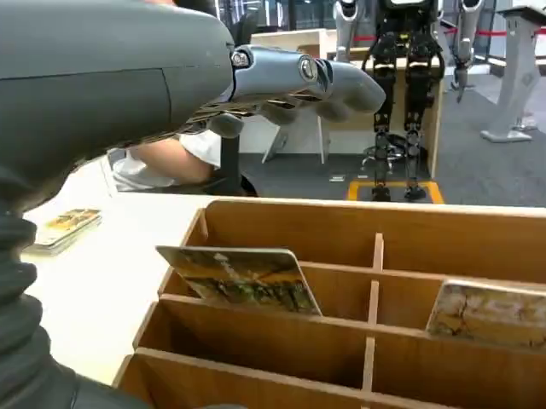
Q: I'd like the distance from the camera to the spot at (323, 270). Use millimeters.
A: Roughly 164 mm
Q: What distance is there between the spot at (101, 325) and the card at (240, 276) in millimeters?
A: Roughly 265 mm
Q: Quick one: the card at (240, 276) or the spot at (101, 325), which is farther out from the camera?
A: The spot at (101, 325)
